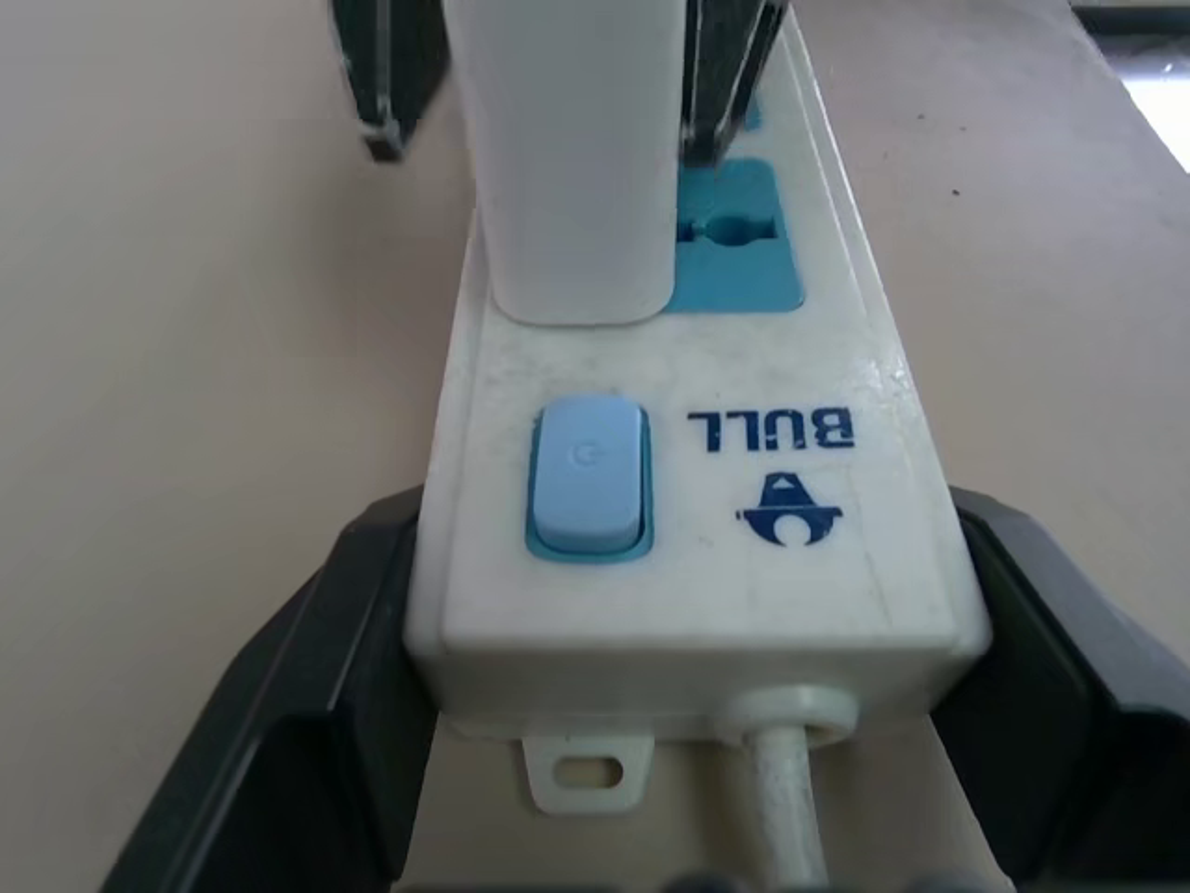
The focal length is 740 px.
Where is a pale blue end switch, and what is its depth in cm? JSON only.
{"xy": [588, 475], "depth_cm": 7.5}
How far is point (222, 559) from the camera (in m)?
0.107
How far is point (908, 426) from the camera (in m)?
0.081
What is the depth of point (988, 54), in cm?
19.5
